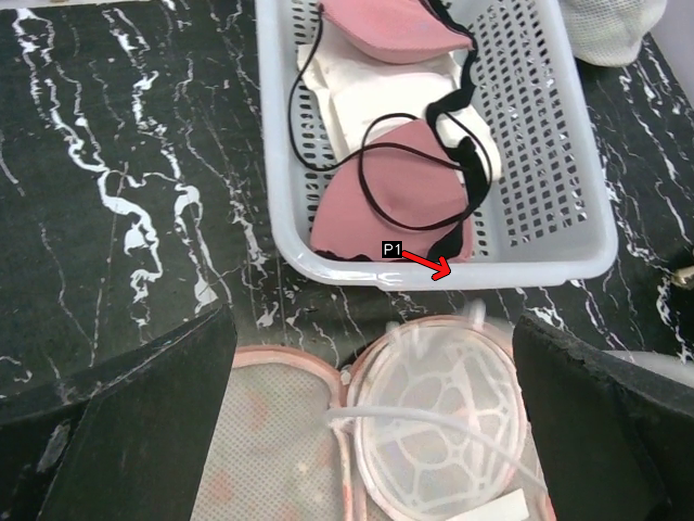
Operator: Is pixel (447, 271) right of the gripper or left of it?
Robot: Right
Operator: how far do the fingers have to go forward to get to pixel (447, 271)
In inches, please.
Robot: Approx. 4.1 inches
